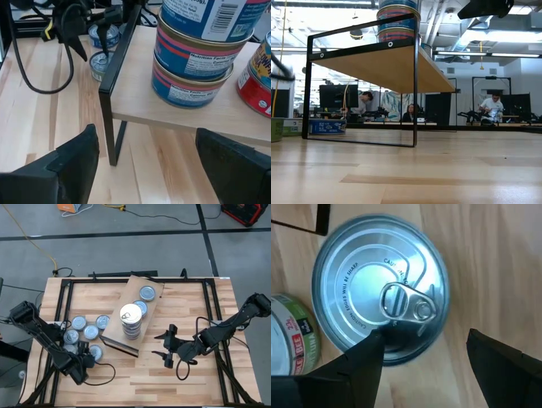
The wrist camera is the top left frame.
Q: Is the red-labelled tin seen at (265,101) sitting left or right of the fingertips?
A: right
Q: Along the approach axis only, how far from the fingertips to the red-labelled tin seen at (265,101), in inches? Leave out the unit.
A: 3.2
